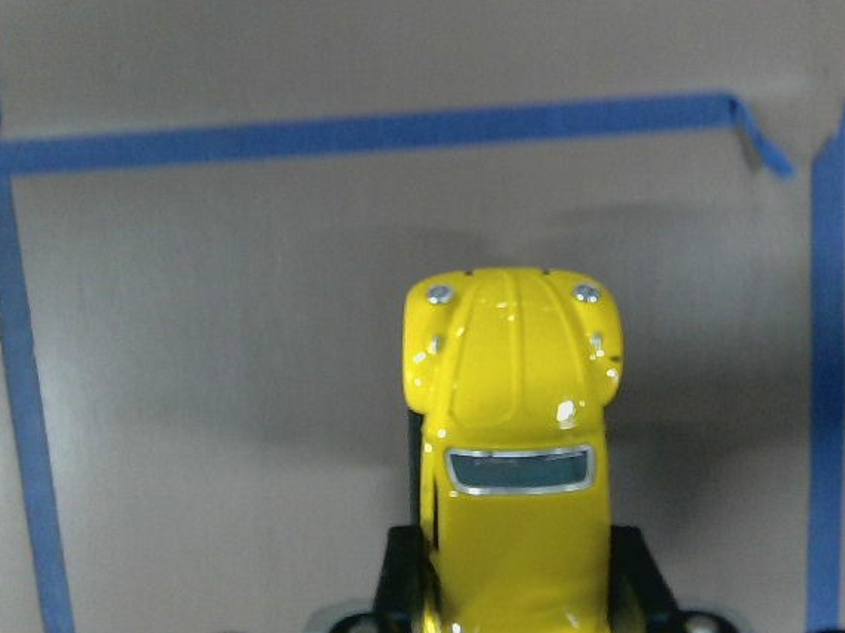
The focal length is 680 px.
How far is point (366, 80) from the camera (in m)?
0.197
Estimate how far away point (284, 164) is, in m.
0.201
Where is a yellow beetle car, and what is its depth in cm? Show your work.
Position in the image: (511, 348)
Edge pixels: (419, 467), (607, 467)
Span in pixels = 607 - 419 = 188 px
True span ≈ 3.9 cm
Depth = focal length · true span / span in pixels = 680 · 3.9 / 188 = 14.1 cm
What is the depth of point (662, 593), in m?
0.126
